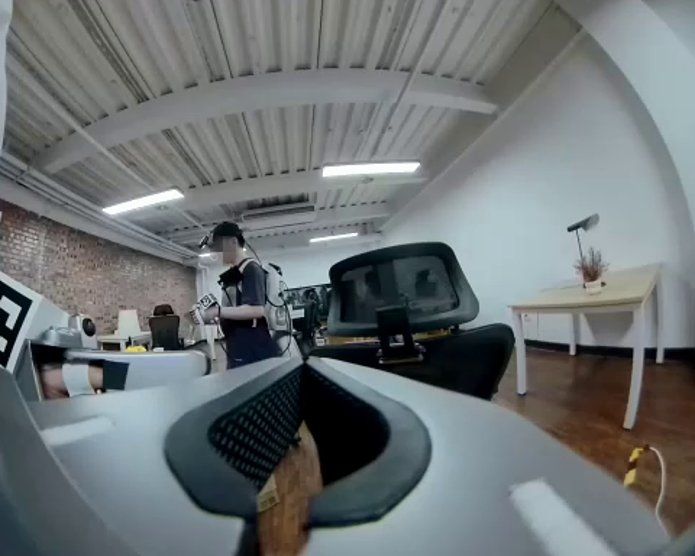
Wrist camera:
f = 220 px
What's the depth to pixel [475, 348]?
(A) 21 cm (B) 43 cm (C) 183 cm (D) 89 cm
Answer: B
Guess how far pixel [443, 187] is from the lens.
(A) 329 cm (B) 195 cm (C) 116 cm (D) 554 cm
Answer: A
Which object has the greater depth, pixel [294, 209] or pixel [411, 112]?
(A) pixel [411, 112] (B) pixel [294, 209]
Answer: B
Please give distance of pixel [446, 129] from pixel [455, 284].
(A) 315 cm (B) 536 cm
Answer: A
